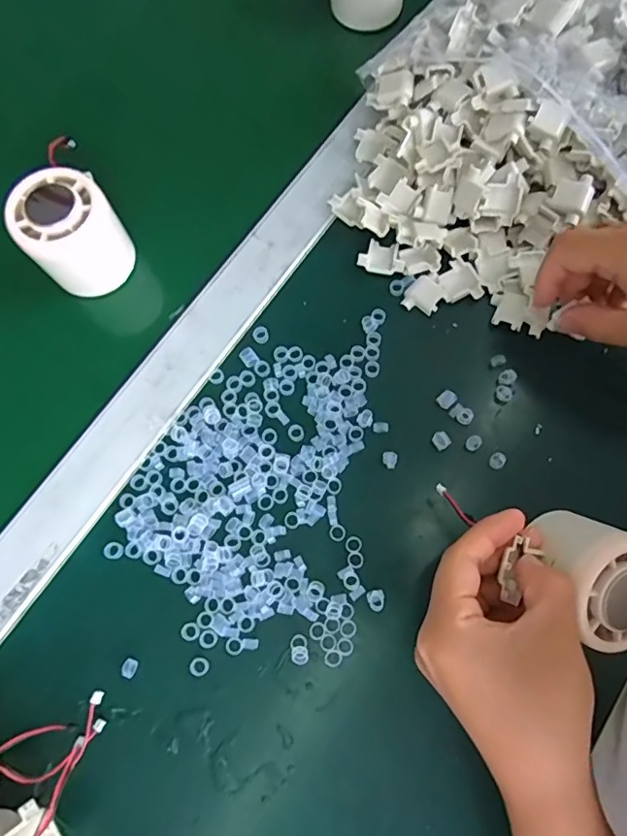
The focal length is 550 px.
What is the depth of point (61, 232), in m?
0.31
